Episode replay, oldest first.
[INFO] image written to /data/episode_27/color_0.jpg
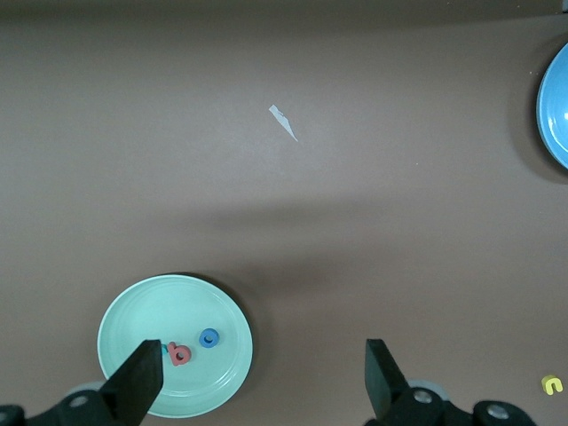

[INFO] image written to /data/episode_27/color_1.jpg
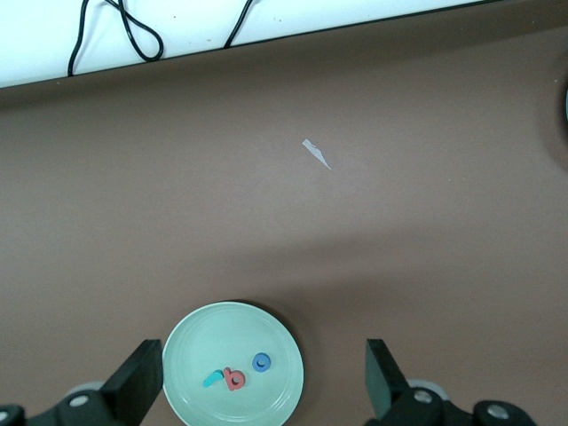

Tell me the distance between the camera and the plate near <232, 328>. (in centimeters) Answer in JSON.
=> {"result_cm": 48.5}
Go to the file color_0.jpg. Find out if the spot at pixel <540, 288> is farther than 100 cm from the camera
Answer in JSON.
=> {"result": false}
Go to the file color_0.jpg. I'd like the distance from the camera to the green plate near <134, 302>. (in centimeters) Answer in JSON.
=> {"result_cm": 44.9}
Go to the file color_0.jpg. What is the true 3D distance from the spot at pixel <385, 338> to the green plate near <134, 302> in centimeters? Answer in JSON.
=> {"result_cm": 34.4}
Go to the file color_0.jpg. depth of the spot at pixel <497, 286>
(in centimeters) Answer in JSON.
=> {"result_cm": 47.4}
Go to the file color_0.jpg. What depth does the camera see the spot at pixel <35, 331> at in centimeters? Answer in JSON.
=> {"result_cm": 45.9}
